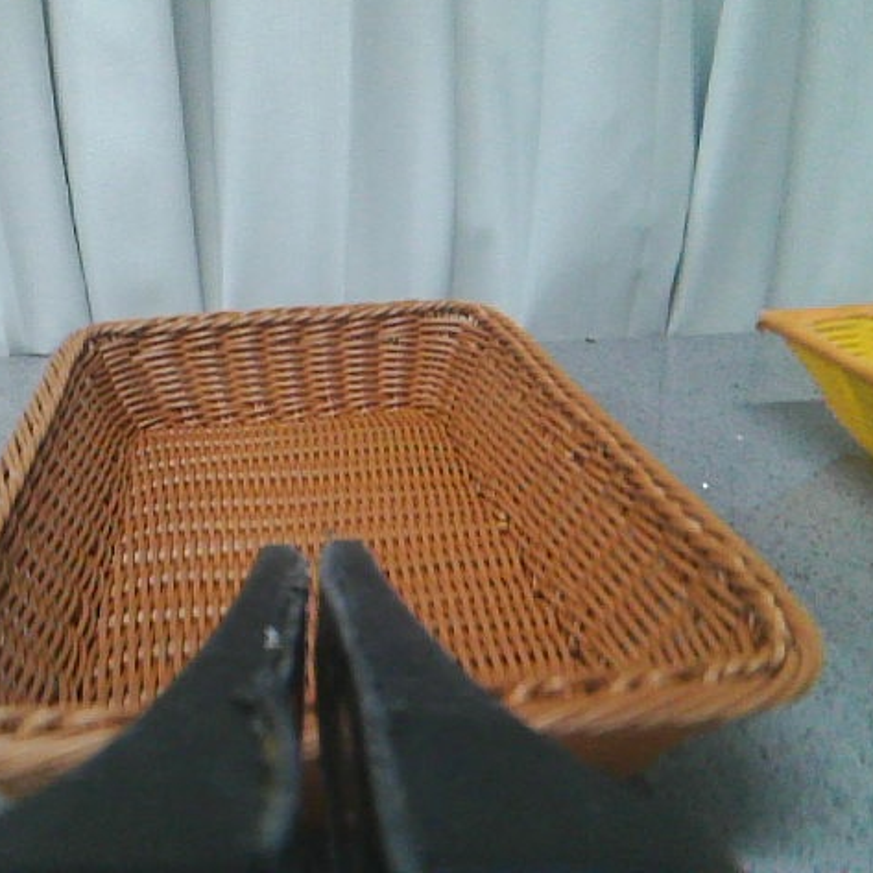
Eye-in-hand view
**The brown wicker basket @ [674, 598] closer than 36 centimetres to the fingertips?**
yes

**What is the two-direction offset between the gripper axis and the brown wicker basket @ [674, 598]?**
right 11.8 centimetres / down 8.9 centimetres

